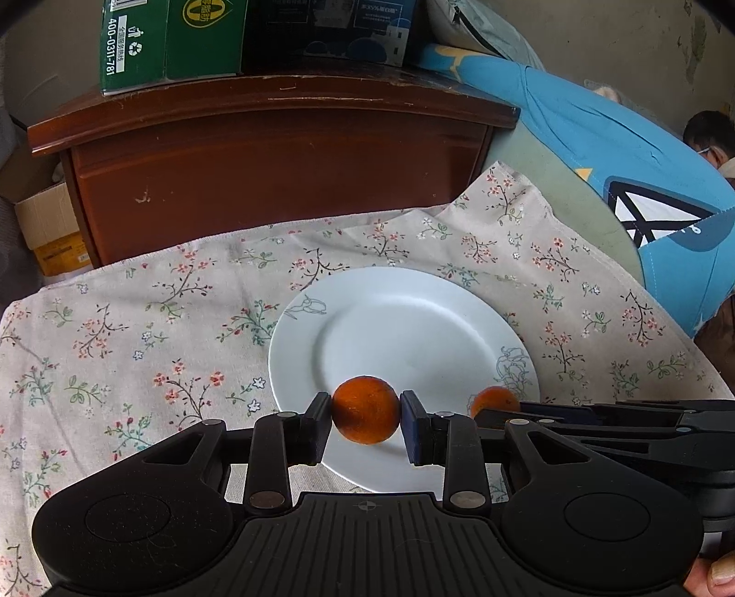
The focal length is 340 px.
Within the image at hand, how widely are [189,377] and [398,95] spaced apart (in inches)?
11.42

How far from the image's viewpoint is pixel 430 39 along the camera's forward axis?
42.6cm

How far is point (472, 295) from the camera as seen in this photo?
0.307m

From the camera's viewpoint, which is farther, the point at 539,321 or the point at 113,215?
the point at 539,321

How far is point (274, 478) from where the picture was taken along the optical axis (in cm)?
6.9

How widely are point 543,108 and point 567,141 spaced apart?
5.0 cm

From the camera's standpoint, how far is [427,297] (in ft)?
0.988

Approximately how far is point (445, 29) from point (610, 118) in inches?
11.21

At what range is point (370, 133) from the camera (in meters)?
0.296

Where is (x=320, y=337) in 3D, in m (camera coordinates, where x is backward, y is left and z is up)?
(-0.252, 0.035, -0.015)

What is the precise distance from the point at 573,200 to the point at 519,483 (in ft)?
1.086

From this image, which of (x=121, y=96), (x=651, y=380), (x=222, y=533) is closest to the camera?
(x=222, y=533)

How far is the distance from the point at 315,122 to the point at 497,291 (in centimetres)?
24.1

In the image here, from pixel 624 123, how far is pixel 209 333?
41.4cm

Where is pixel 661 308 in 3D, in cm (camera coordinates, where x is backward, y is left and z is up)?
(-23.0, -27.0, 0.8)

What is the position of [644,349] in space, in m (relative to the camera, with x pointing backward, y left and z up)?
(-0.252, -0.266, -0.032)

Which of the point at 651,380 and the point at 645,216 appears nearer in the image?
the point at 645,216

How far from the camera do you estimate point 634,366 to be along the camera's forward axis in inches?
10.45

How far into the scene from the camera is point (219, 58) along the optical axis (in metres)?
0.179

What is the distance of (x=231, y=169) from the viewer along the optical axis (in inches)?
10.45

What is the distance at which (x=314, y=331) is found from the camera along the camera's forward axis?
0.824 ft

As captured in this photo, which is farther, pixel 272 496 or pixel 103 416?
pixel 103 416

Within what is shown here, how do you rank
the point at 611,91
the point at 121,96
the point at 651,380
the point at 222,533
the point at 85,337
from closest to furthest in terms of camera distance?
the point at 222,533, the point at 121,96, the point at 85,337, the point at 651,380, the point at 611,91
